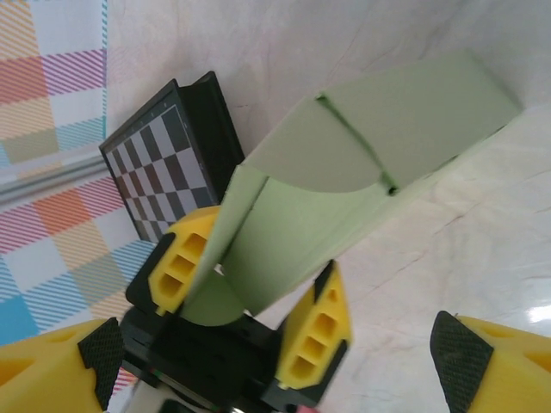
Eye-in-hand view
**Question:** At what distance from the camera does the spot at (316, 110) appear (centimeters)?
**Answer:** Approx. 10.2 cm.

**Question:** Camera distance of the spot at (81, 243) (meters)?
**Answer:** Approx. 0.731 m.

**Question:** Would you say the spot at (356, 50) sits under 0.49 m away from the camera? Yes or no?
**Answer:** Yes.

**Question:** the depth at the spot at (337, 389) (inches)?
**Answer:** Approx. 14.7 in.

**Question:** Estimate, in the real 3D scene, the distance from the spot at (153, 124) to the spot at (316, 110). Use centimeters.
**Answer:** Approx. 30.3 cm.

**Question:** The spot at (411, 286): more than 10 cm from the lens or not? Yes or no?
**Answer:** Yes.

